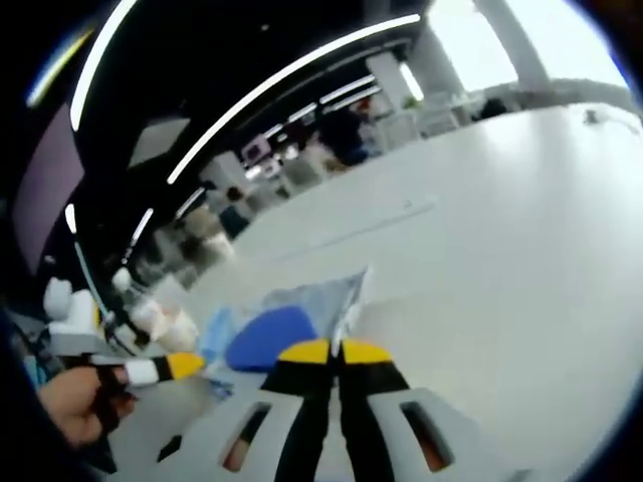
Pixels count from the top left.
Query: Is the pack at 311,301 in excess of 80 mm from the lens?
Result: Yes.
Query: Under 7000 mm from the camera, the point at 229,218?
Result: Yes.
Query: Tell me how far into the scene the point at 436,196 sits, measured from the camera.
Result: Along the camera's viewing axis, the point at 436,196 is 307 mm out.
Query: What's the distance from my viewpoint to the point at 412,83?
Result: The point at 412,83 appears at a camera distance of 3523 mm.
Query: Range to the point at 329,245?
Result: The point at 329,245 is at a depth of 352 mm.
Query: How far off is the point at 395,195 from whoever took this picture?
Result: From where the picture was taken, the point at 395,195 is about 391 mm away.
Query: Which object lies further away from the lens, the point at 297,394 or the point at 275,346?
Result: Between the point at 297,394 and the point at 275,346, the greater distance from the camera belongs to the point at 275,346.
